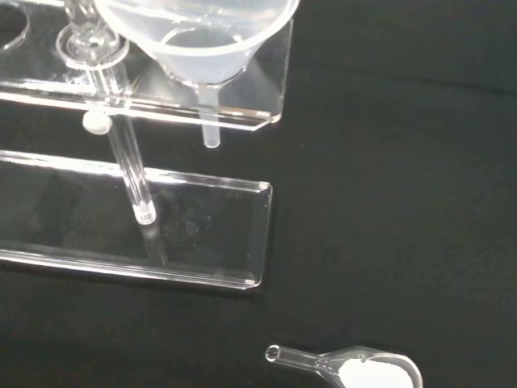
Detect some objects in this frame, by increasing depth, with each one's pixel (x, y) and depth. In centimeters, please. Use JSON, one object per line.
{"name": "glass weighing funnel", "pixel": [106, 14], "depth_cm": 20.5}
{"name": "glass weighing funnel", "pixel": [351, 367], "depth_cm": 34.3}
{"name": "clear acrylic funnel stand", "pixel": [126, 217], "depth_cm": 40.5}

